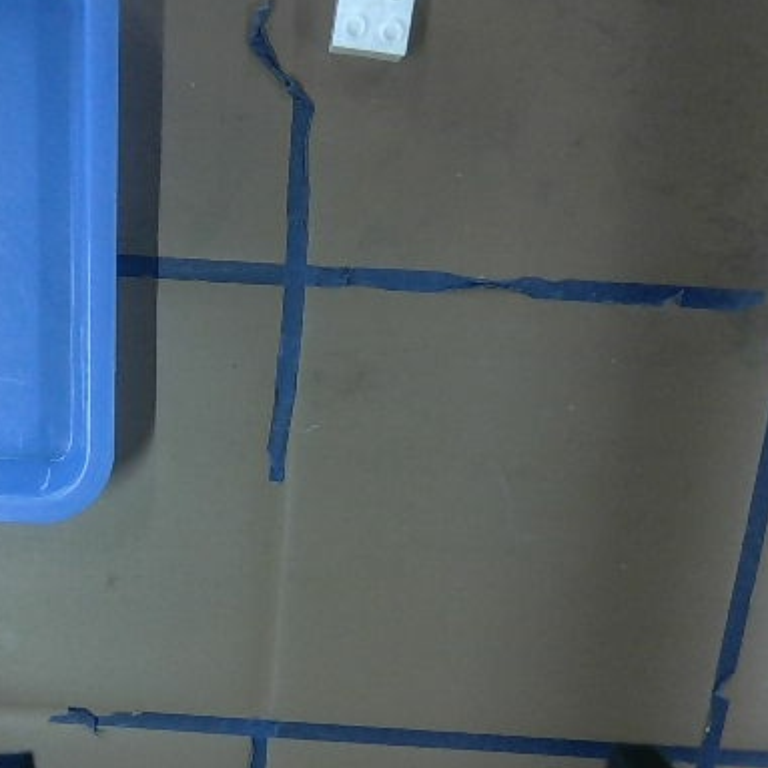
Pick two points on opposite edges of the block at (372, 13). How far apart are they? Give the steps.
Physical size ≈ 3.0 cm
Endpoints: (337, 8), (409, 19)
Apparent size = √((409 − 337)² + (19 − 8)²) = 73 px
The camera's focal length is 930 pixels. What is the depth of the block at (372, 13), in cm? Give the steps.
Depth = focal length × physical size ÷ apparent size = 930 × 3.0 ÷ 73 = 38.2 cm
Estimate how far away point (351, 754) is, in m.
0.495
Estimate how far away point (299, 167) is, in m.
0.424
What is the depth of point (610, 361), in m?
0.441
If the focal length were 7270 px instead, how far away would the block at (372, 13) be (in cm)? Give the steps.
Depth = focal length × physical size ÷ apparent size = 7270 × 3.0 ÷ 73 = 298.8 cm
